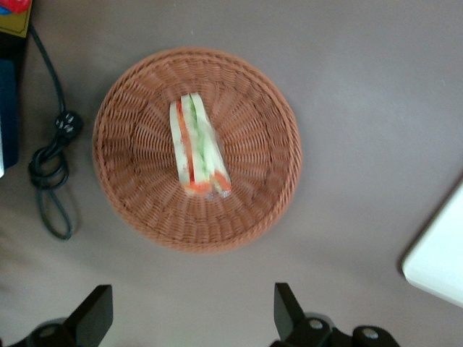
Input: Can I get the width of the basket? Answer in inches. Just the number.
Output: 11.5
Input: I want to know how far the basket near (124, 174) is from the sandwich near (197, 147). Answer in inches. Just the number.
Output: 6.1
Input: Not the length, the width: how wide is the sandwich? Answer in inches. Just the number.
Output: 2.1
